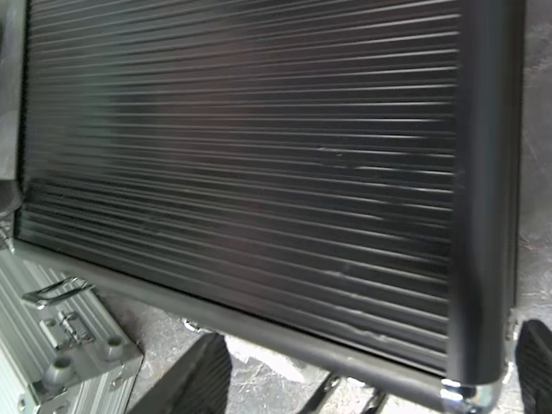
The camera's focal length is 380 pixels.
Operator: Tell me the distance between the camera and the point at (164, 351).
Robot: It's roughly 31.5 centimetres from the lens.
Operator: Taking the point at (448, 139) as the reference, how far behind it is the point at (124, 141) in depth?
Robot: About 10.5 centimetres further away.
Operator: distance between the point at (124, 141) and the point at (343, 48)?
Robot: Looks like 13.2 centimetres.
